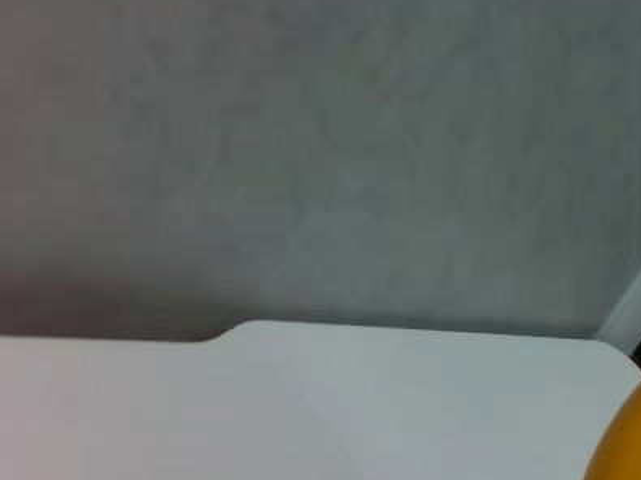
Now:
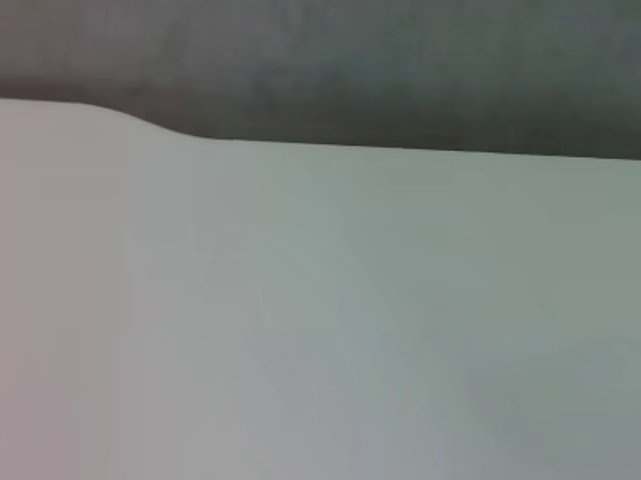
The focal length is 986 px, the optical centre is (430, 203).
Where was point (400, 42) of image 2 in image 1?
out of view
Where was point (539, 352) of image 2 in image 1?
out of view
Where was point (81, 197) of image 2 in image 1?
out of view
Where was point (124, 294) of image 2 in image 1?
out of view
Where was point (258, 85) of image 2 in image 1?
out of view
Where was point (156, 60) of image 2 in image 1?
out of view
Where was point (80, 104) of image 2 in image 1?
out of view
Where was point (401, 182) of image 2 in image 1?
out of view
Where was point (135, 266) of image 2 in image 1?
out of view
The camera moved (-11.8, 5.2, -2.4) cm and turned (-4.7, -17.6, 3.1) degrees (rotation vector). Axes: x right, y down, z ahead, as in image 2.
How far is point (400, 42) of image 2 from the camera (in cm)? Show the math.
In image 1: out of view, so can't triangulate
Depth by eye ≈ 51.8 cm
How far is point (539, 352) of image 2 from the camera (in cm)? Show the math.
In image 1: out of view, so can't triangulate
Depth by eye ≈ 43.9 cm
